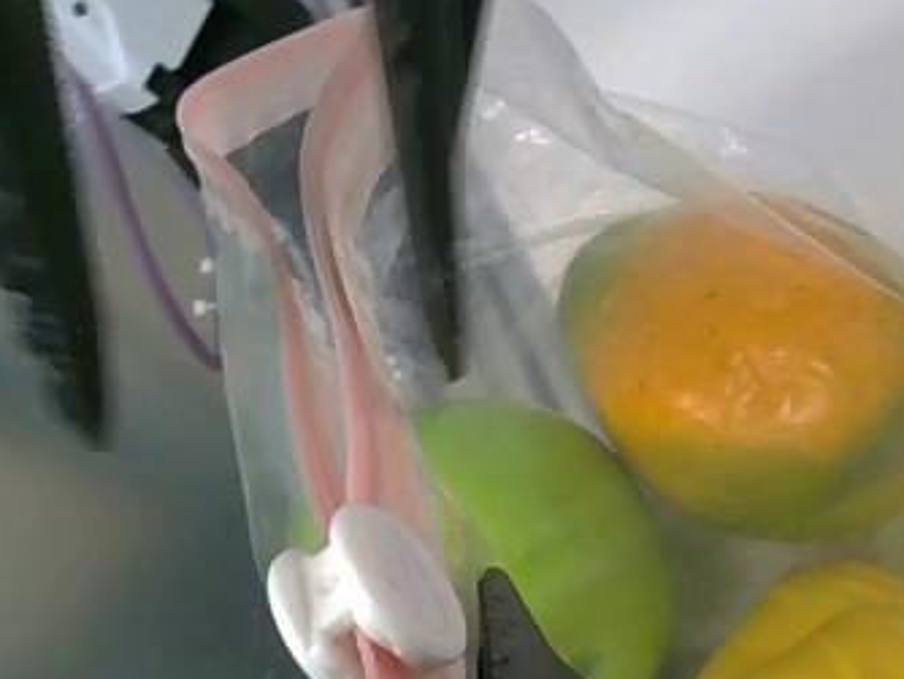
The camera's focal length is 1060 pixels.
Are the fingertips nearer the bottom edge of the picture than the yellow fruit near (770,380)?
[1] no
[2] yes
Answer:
[2]
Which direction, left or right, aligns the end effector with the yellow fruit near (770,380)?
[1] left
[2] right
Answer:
[2]
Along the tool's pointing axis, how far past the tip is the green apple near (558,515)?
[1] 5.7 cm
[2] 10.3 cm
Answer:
[1]
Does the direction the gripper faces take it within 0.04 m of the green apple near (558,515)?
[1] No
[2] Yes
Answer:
[1]
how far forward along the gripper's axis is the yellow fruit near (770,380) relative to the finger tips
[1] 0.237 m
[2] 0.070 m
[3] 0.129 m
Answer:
[2]
